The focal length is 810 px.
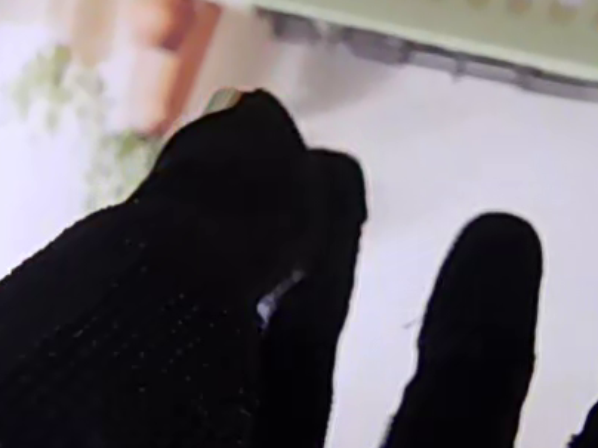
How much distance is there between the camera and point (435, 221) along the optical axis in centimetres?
54.3

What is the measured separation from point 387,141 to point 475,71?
0.082 metres

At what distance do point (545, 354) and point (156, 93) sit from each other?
0.458 metres

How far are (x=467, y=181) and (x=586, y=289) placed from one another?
0.371 ft

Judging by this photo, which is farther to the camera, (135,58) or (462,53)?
(135,58)

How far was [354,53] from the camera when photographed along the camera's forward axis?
2.053 feet

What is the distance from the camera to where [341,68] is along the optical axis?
0.630m

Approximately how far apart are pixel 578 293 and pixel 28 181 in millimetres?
571

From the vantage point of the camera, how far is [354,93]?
2.027ft

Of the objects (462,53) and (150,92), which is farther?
(150,92)

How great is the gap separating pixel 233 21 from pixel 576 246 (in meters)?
0.394

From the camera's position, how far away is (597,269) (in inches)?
18.07

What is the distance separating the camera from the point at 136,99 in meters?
0.784

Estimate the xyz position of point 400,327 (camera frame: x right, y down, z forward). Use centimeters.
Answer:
(7.0, 6.9, 54.5)

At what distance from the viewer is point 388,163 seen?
22.95 inches

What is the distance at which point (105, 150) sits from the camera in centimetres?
79.5

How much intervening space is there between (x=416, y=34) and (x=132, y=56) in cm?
48.0

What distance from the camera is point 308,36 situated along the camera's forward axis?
66.3 cm

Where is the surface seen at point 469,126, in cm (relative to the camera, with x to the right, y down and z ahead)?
(11.7, -6.7, 54.1)

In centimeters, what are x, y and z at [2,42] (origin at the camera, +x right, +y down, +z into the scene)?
(-30.2, -18.7, 85.3)
